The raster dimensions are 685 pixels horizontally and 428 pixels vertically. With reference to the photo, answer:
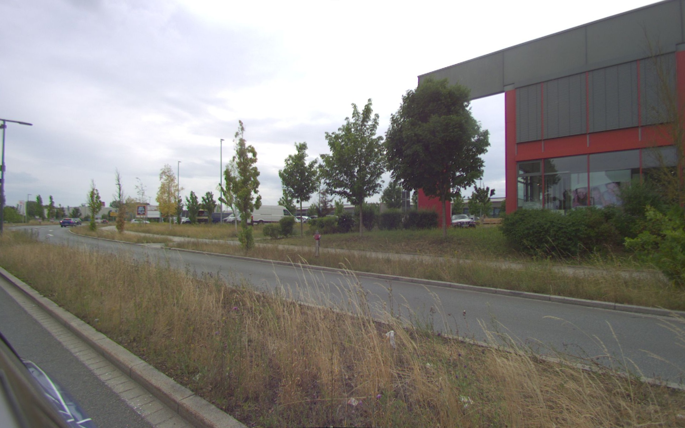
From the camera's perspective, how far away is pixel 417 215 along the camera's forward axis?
2472cm

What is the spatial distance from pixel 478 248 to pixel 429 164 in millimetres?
4249

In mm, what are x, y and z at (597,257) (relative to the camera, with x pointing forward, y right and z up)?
(12665, 9276, -1545)

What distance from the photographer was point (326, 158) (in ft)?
64.7

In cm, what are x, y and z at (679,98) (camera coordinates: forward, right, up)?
(727, 698, 227)

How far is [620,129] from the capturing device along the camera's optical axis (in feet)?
61.6

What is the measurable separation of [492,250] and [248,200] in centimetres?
1111

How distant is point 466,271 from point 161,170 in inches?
1496

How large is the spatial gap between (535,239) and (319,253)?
8260 mm

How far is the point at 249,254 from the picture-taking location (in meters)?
15.1

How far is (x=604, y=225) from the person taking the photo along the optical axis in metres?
12.6

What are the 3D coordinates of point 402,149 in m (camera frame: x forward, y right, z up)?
(17.18, 3.18, 2.99)

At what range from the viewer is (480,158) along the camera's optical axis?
17968mm

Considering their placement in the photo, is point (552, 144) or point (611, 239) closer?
point (611, 239)

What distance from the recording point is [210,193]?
46204 mm

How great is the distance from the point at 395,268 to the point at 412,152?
6.92 metres

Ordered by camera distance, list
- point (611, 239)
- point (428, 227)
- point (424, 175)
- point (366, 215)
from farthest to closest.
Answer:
1. point (366, 215)
2. point (428, 227)
3. point (424, 175)
4. point (611, 239)

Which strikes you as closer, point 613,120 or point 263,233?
point 613,120

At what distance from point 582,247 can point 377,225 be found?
47.7 feet

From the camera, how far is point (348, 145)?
20432mm

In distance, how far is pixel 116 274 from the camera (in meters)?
7.17

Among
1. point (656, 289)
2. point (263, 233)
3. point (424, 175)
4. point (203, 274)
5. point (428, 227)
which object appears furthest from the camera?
point (263, 233)

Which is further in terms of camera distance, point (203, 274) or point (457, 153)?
point (457, 153)
